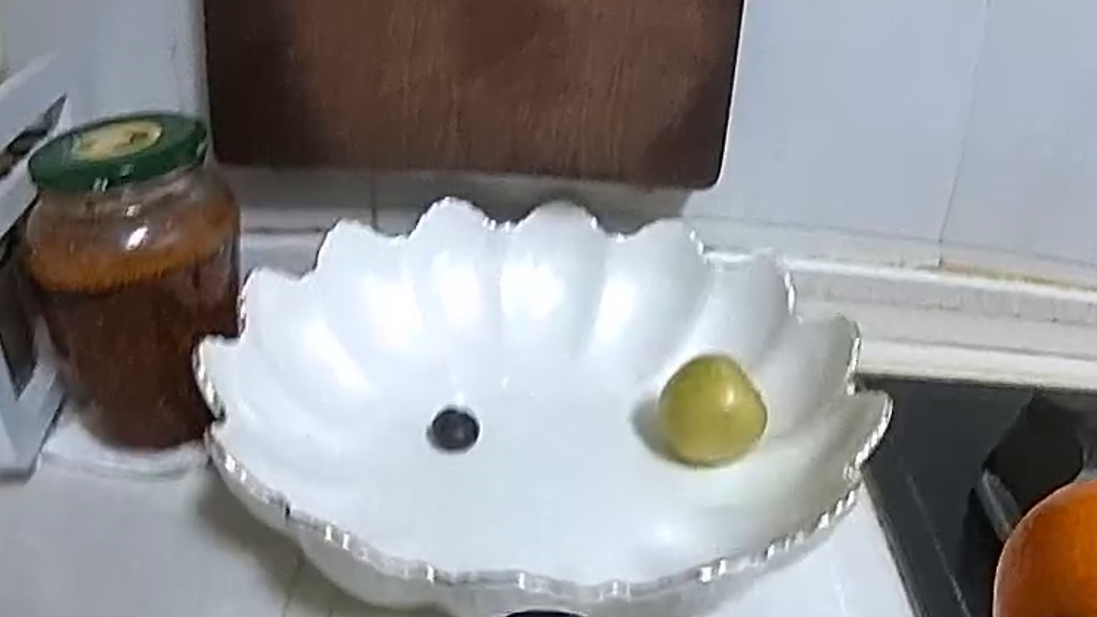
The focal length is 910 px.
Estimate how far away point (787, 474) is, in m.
0.38
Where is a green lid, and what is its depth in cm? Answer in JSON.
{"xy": [133, 149], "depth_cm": 34.5}
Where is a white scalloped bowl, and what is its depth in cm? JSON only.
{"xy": [551, 323], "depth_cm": 48.1}
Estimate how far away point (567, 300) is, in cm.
48.3
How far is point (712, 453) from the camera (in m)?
0.39
